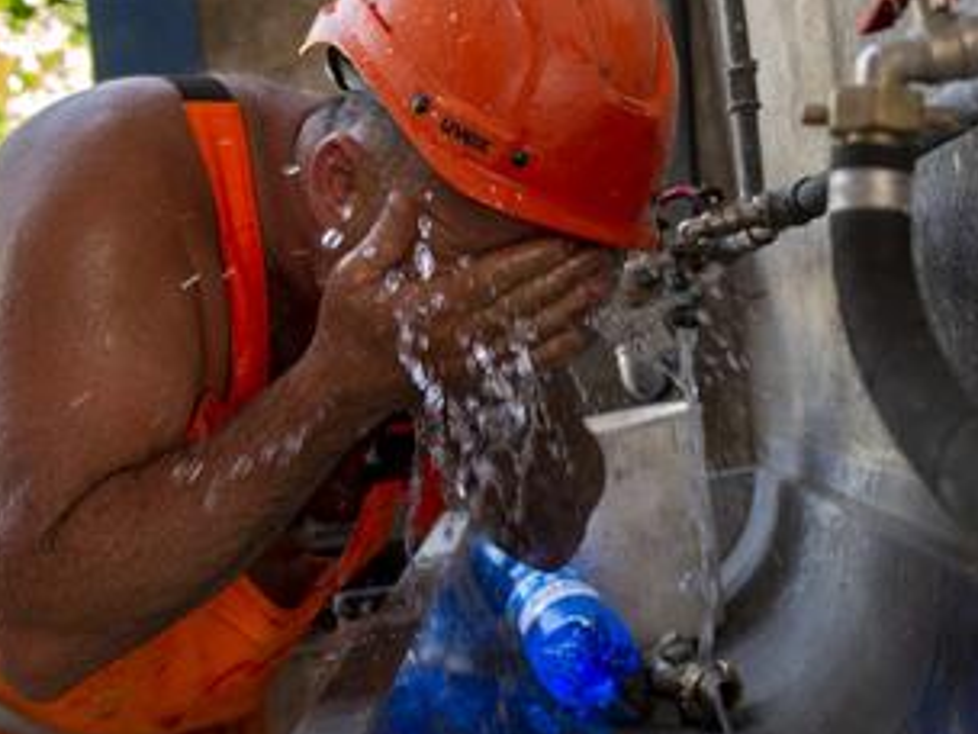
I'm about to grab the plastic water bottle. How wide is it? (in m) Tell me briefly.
Somewhere near 0.08 meters.
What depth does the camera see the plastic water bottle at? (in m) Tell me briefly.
Maybe 1.54 meters.
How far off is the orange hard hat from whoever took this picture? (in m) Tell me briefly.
Close to 1.12 meters.
